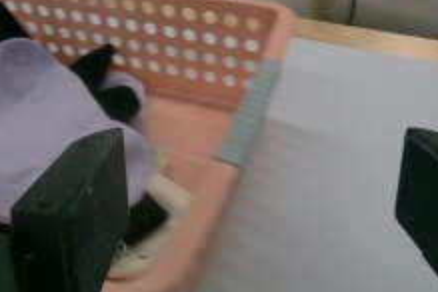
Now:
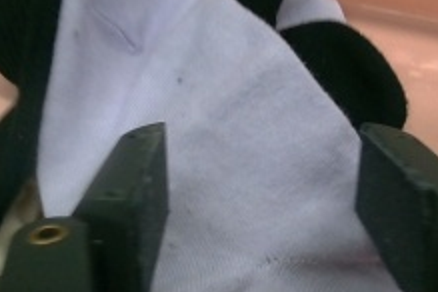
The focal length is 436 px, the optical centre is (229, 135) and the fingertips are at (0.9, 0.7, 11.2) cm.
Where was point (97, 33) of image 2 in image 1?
[0, 85]
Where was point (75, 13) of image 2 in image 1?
out of view
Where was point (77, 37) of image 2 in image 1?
out of view
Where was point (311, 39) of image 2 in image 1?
[109, 94]
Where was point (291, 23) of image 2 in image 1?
[105, 88]
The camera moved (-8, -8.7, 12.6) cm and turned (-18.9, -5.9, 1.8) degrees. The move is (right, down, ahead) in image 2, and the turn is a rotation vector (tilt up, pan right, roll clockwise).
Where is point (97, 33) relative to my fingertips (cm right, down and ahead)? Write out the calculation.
In image 1: (0, 85)
Lens distortion: small
Corrected for the turn = (0, 85) rotated by (18.9, 5.9, -1.8) degrees = (33, -59)
Disparity in y = -59 − 33 = -92 px
Pixels from centre = -59 − 135 = -194 px
Depth = (focal length × move down − pixels from centre × move ahead) ÷ disparity = (436 × (-8.7) − (-194) × 12.6) ÷ (-92) = (-3793.2 − (-2444.4)) ÷ (-92) = -1348.8 ÷ (-92) = 14.7 cm
Right of the camera = (x − centre x) × depth ÷ focal length = (97 − 229) × 14.7 ÷ 436 = -4.5 cm
Down from the camera = (y − centre y) × depth ÷ focal length = (33 − 135) × 14.7 ÷ 436 = -3.4 cm
Offset = (right, down, depth) − fingertips = (-4.5, -3.4, 14.7) − (0.9, 0.7, 11.2) = (-5.4, -4.1, 3.5) cm
If I closed now, would that point be between the fingertips? no
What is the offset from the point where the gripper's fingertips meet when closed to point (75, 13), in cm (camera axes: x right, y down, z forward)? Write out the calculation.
In image 1: out of view, so can't triangulate
Estimated depth ≈ 13.7 cm
Right of the camera = (x − centre x) × depth ÷ focal length = (75 − 229) × 13.7 ÷ 436 = -4.8 cm
Down from the camera = (y − centre y) × depth ÷ focal length = (13 − 135) × 13.7 ÷ 436 = -3.8 cm
Offset = (right, down, depth) − fingertips = (-4.8, -3.8, 13.7) − (0.9, 0.7, 11.2) = (-5.7, -4.5, 2.5) cm
If I closed now, would that point be between the fingertips? no
